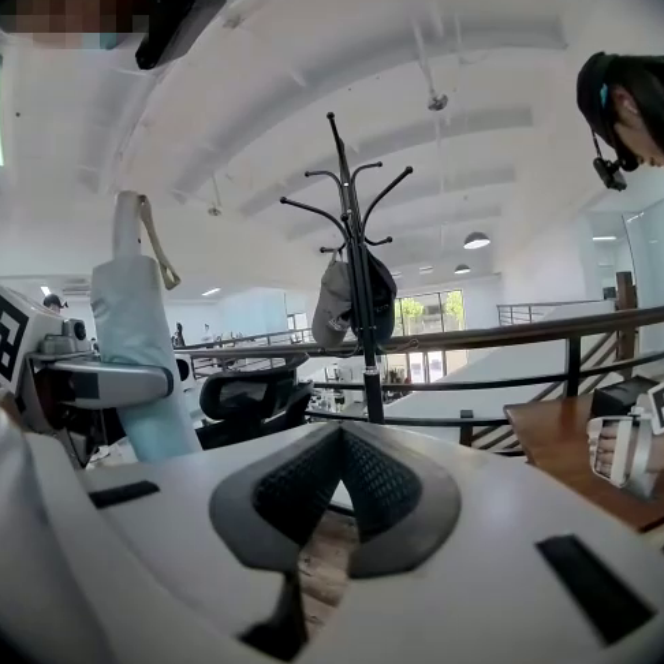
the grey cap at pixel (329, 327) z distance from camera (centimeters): 57
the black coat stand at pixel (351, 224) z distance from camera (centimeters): 52
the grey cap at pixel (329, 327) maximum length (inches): 9
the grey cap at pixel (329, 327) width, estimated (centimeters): 9
